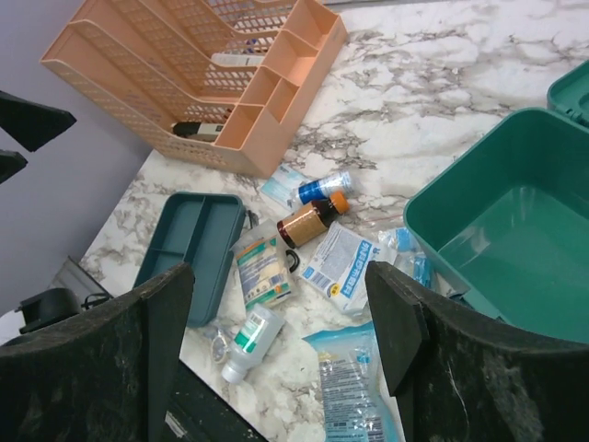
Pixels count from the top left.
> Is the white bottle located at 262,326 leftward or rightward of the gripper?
left
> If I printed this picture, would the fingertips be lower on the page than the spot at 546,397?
no
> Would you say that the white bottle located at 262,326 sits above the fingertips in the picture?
no
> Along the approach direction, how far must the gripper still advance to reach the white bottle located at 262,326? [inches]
4.2
